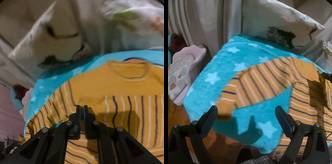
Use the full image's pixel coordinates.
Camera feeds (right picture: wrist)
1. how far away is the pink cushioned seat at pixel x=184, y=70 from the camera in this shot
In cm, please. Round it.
57
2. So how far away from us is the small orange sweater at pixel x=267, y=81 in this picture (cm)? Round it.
26
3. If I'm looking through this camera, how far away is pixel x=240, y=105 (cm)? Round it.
21
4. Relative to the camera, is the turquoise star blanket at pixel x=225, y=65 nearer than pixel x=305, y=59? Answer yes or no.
Yes
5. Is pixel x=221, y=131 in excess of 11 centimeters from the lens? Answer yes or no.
Yes
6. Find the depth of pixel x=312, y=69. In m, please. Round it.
0.33
